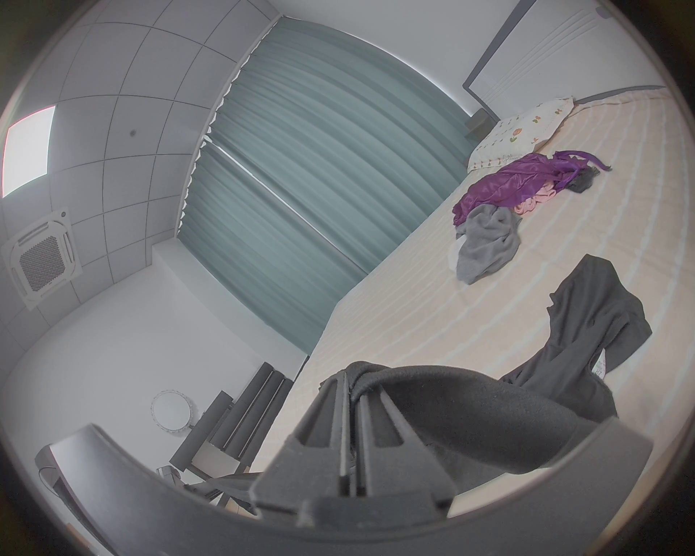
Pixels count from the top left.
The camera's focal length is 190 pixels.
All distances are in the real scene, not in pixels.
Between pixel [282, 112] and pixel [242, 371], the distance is 306 centimetres.
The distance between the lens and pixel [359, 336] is 77 centimetres.
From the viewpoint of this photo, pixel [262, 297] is 234 centimetres away.
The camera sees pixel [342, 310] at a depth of 135 centimetres.
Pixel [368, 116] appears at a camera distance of 125 centimetres.
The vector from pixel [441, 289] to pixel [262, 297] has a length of 231 centimetres.
